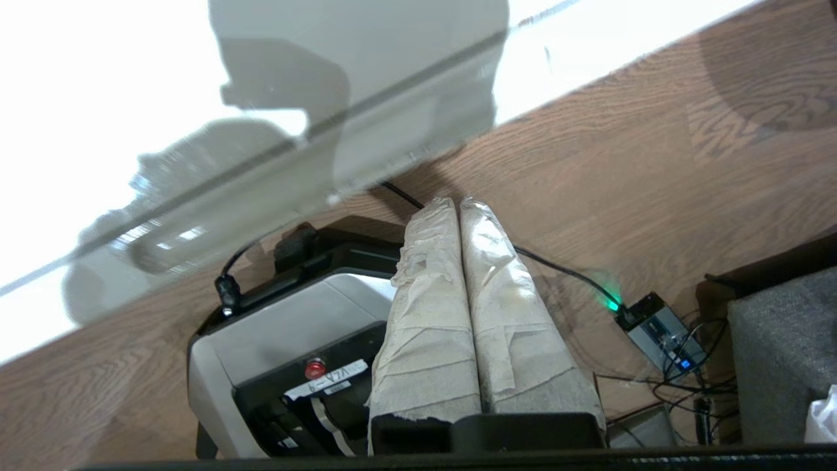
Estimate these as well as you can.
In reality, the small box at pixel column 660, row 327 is 10.2 cm wide.
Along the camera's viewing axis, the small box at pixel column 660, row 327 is 86.6 cm out.
